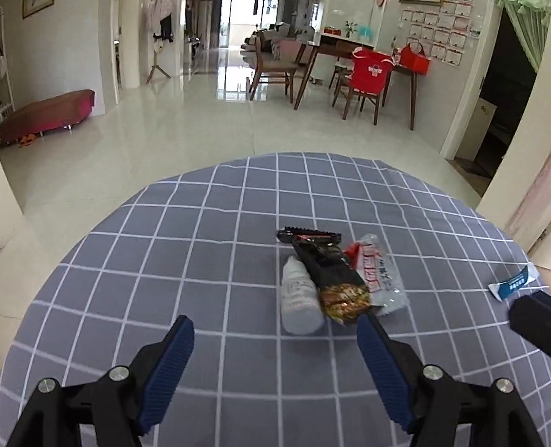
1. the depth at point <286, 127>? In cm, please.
212.1cm
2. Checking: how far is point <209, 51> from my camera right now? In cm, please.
409.0cm
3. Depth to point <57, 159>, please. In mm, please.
1559mm
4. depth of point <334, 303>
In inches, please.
6.1in
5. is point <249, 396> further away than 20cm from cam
no
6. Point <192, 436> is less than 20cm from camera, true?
yes
